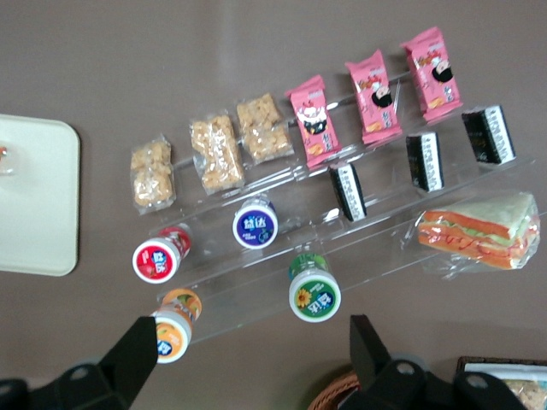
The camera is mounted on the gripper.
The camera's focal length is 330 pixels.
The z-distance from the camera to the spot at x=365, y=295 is 0.59m.
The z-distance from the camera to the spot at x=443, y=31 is 0.53m.
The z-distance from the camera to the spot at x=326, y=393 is 0.57m.
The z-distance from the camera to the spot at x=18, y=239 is 0.57m.
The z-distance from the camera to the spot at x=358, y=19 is 0.52m.
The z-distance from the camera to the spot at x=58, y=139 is 0.54m.
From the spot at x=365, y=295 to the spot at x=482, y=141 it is 0.32m.
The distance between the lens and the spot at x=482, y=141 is 0.43m.
